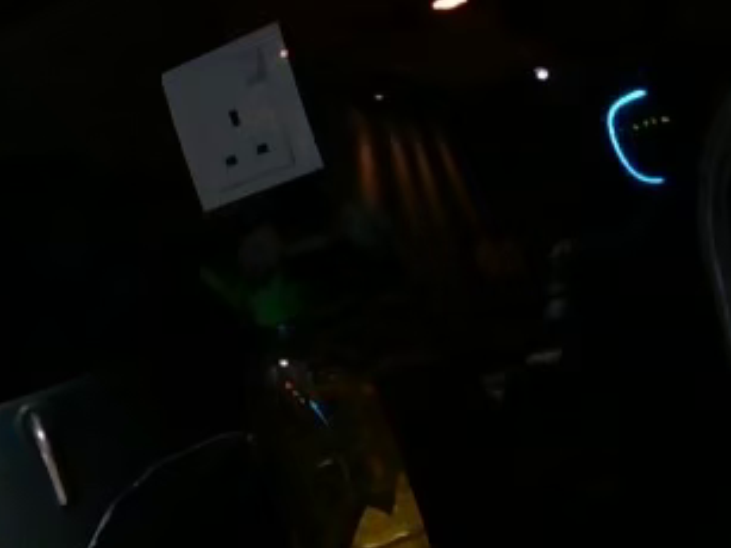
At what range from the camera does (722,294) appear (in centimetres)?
38.6

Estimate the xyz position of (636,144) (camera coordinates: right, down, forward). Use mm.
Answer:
(132, -64, 456)

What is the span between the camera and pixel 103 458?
1.576 ft

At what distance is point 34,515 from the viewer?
1.541 ft

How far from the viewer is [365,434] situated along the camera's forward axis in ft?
1.513

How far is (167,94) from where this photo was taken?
21.89 inches

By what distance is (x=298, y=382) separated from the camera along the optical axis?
1.538 ft

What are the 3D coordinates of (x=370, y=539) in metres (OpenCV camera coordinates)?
(0.003, 0.131, 0.469)

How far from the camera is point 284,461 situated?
1.572 ft

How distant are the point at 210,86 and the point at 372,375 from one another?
0.189 meters

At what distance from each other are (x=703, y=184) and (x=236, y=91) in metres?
0.269

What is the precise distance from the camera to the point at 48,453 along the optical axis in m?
0.377

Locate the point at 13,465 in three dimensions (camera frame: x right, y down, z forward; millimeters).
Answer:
(-168, 92, 473)

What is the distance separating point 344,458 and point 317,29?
224 mm

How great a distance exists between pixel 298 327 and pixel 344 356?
0.026m

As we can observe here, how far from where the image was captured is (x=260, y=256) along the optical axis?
1.791 ft
